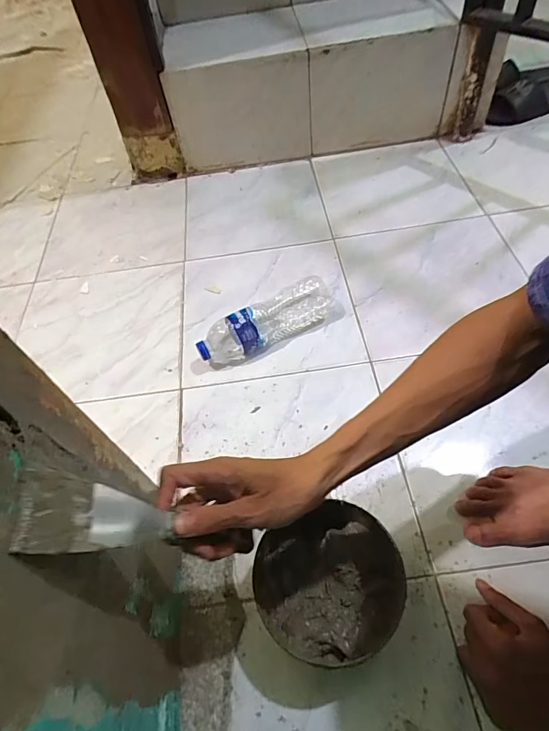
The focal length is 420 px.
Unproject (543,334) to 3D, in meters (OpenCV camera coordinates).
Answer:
(0.226, -0.026, 0.353)

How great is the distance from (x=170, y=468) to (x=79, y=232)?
749mm

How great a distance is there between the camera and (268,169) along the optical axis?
0.97m

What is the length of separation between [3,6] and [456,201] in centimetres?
244.2

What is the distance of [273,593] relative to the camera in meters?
0.48

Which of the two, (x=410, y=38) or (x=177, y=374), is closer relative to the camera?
(x=177, y=374)

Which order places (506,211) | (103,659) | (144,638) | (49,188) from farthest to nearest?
(49,188)
(506,211)
(144,638)
(103,659)

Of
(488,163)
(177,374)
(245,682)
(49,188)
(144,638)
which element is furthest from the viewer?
(49,188)

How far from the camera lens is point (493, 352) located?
353 mm

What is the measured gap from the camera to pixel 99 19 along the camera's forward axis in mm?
728

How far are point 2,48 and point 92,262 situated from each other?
124.1 centimetres

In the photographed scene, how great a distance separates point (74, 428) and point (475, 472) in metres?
0.48

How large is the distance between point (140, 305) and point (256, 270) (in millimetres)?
223

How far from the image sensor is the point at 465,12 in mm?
739

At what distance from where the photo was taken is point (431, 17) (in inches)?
32.56

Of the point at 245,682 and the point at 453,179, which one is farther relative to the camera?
the point at 453,179

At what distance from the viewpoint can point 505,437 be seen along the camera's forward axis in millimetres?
561

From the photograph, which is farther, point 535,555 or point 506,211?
point 506,211

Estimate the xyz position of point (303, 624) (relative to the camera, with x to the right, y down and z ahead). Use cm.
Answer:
(3.1, 27.5, 44.5)

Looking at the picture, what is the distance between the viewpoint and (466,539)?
1.621 feet

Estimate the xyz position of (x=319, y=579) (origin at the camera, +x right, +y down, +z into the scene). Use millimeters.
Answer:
(52, 244, 479)

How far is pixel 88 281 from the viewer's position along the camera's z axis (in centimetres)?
80.2

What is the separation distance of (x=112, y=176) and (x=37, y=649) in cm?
103.7
